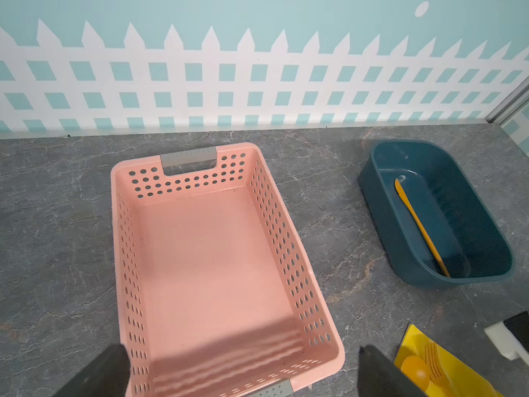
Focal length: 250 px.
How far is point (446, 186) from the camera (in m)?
0.458
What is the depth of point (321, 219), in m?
0.433
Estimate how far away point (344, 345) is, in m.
0.339
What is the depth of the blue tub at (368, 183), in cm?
42.1
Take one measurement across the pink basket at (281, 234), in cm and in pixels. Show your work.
True size ≈ 21.4 cm
Opposite edges: (118, 314), (300, 241)
Apparent size = √((300 − 118)² + (314 − 241)²) = 196 px
